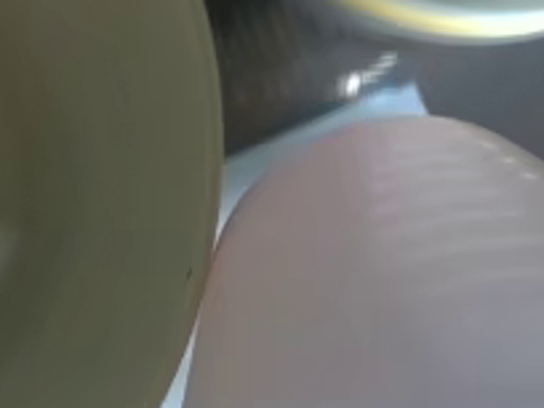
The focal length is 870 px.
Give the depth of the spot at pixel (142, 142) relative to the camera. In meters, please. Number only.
0.158
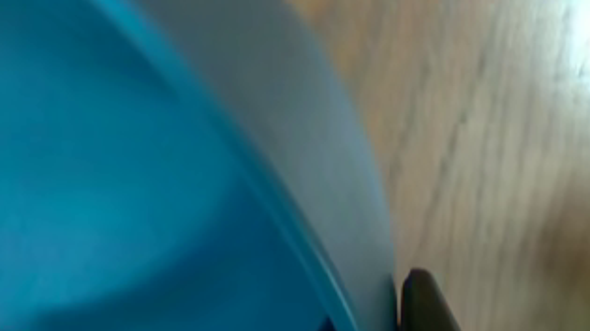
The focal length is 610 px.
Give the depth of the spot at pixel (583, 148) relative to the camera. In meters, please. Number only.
0.183
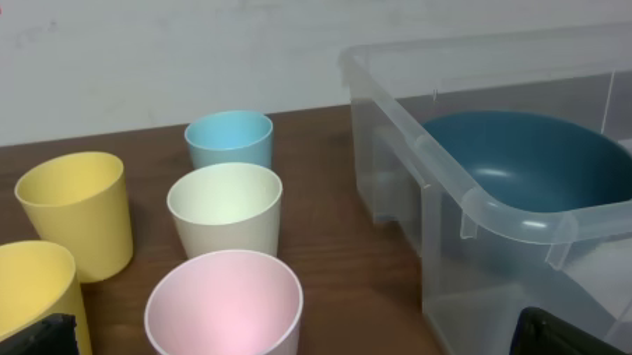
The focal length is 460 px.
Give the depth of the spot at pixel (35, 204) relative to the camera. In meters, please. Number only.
0.294
